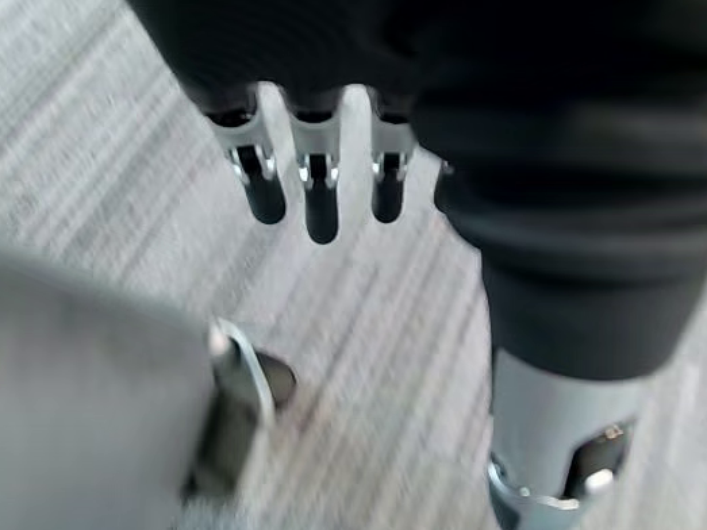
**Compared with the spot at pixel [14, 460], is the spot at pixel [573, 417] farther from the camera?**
No

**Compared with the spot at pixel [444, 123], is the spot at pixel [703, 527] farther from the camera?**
Yes

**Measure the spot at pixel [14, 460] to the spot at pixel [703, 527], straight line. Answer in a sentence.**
The distance from the spot at pixel [14, 460] to the spot at pixel [703, 527] is 30.1 in.

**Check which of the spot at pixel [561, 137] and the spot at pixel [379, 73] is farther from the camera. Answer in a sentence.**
Looking at the spot at pixel [561, 137] and the spot at pixel [379, 73], the one further back is the spot at pixel [379, 73].

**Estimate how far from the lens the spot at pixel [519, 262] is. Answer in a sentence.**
The range from the camera to the spot at pixel [519, 262] is 1.9 in.

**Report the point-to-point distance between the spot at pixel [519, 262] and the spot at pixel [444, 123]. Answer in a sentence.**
The spot at pixel [519, 262] and the spot at pixel [444, 123] are 0.8 in apart.

